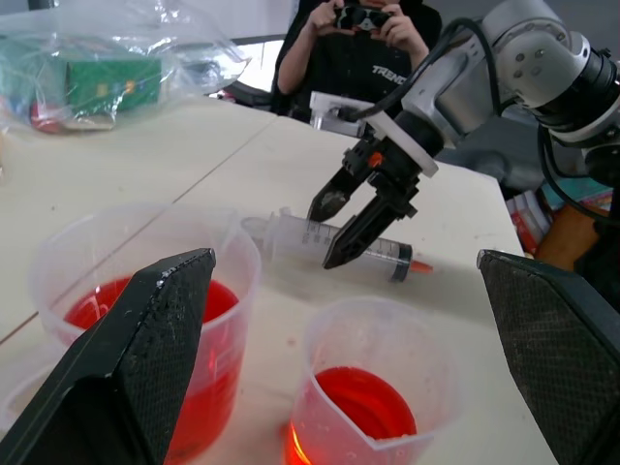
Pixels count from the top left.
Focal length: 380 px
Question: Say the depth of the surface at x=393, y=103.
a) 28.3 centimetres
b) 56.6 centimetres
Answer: a

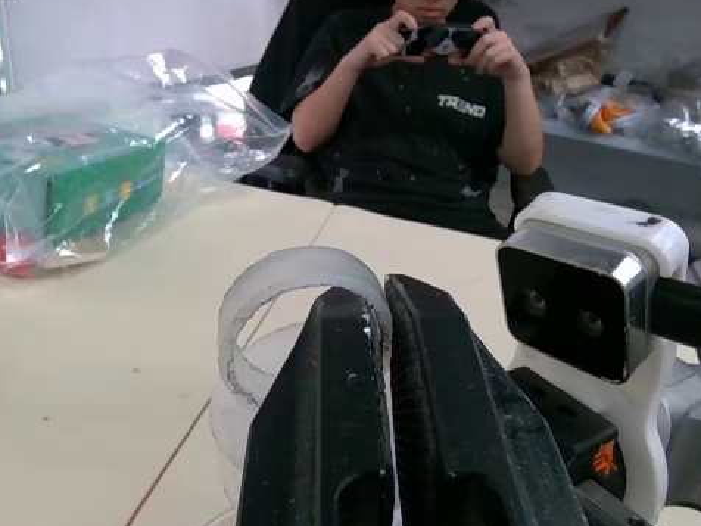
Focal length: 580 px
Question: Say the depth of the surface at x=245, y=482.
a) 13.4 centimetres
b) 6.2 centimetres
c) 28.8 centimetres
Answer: b

